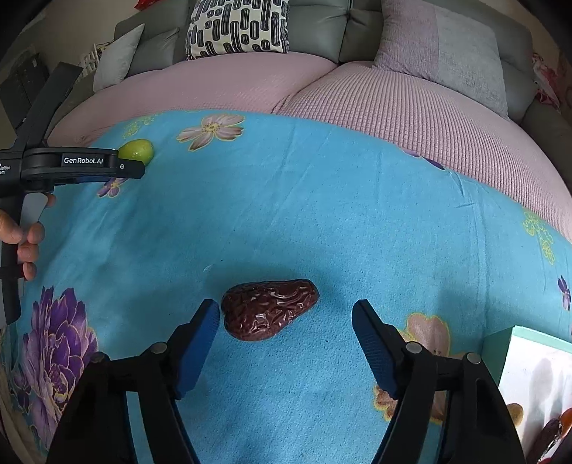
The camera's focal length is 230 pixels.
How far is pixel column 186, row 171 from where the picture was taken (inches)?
8.0 inches
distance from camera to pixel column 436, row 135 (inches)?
9.6 inches
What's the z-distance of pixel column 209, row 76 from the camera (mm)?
416 millimeters
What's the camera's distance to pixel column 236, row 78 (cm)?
39.0 centimeters
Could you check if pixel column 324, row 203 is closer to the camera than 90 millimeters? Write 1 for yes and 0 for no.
0
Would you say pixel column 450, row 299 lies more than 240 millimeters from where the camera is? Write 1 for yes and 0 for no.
0
